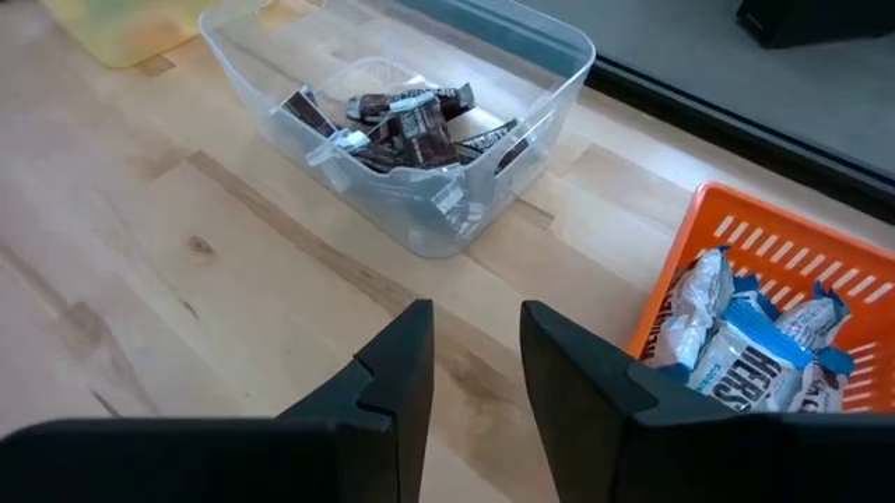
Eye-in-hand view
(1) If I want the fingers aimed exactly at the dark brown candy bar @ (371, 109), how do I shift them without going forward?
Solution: 0.060 metres to the left and 0.036 metres up.
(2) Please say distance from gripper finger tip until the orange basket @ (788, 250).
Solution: Roughly 0.191 metres.
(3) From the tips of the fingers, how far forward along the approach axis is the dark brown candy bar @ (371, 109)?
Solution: The dark brown candy bar @ (371, 109): 0.223 metres.
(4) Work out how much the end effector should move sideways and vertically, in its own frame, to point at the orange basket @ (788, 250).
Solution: The gripper should go 0.155 metres to the right and 0.021 metres down.
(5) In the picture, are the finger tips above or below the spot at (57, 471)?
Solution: In the picture, the finger tips are above the spot at (57, 471).
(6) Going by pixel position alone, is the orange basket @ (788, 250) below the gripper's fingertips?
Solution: No.
